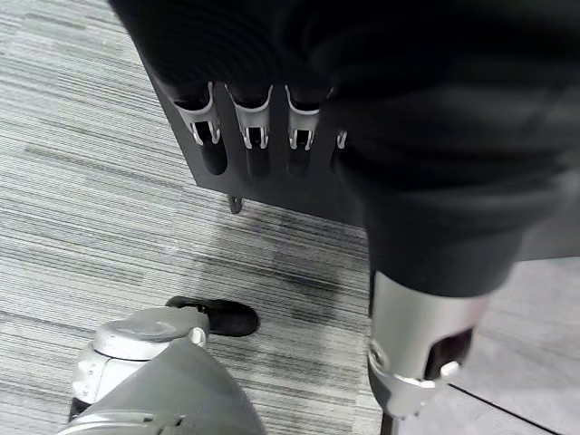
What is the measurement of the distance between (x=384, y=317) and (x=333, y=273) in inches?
22.32

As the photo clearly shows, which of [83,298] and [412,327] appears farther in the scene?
[83,298]

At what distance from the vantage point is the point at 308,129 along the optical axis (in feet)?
0.498

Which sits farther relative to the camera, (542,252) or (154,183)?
(154,183)

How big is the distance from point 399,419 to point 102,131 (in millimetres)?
883

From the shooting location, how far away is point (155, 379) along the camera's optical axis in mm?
178

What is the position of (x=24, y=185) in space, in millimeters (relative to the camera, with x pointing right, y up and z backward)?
(-562, 103, -586)

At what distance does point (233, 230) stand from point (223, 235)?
0.024 metres

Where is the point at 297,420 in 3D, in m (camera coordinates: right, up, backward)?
(0.003, -0.390, -0.598)

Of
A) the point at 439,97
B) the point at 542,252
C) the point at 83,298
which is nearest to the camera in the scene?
the point at 439,97

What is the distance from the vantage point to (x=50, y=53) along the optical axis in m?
0.629

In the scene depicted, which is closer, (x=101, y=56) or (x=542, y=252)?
(x=542, y=252)

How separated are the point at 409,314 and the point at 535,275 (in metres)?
0.441

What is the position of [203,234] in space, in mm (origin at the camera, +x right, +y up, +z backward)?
(-206, 2, -628)

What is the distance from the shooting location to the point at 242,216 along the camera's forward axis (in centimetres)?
64.7

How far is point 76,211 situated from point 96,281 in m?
0.153

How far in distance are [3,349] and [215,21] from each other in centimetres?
78.2

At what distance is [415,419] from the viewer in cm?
55.3

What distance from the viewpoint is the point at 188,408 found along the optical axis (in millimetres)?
157

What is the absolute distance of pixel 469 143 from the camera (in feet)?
0.159

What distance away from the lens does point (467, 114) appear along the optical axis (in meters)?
0.045

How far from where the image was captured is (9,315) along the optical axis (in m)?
0.552

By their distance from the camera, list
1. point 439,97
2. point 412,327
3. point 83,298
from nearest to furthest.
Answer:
point 439,97, point 412,327, point 83,298
